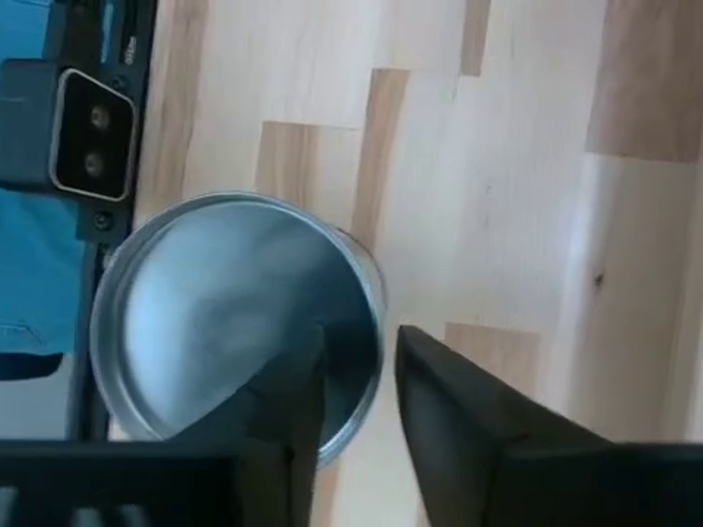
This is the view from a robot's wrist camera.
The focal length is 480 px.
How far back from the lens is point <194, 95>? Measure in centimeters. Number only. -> 19.8
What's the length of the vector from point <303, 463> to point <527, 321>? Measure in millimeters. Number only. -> 144
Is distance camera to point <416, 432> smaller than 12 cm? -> Yes.
